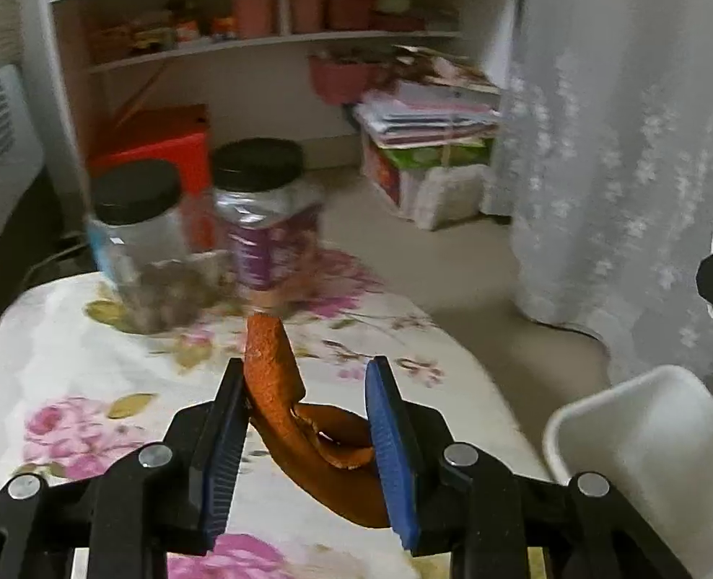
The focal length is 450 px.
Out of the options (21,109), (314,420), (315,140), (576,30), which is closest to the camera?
(314,420)

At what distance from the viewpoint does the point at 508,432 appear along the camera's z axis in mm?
352

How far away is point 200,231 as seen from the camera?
16.17 inches

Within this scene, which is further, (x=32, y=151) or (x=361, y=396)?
(x=32, y=151)

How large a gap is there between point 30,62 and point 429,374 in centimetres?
118.5

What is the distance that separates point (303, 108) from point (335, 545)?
1.183 metres

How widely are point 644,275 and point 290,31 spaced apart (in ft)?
3.027

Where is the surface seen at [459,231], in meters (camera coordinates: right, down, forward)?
(0.254, -0.141, 1.067)

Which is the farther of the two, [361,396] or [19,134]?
[19,134]

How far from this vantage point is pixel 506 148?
95.1 centimetres

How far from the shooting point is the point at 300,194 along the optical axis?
0.401 meters

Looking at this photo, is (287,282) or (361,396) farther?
(287,282)

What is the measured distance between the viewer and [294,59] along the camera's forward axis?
111.3 cm

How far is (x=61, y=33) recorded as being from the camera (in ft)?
1.962

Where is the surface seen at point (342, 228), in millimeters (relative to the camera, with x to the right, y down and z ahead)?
(-34, -148, 1082)

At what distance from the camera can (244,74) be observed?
1.090 metres

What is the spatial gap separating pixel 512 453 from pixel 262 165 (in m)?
0.326

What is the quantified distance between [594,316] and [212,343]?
66.2 centimetres

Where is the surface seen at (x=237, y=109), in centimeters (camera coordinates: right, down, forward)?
(-32.9, -50.5, 114.4)

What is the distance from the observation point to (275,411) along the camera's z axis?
0.104m

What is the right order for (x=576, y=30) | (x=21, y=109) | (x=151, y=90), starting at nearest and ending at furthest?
1. (x=576, y=30)
2. (x=21, y=109)
3. (x=151, y=90)

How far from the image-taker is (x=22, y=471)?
11.13 inches

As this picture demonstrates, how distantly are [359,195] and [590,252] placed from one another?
0.697 m
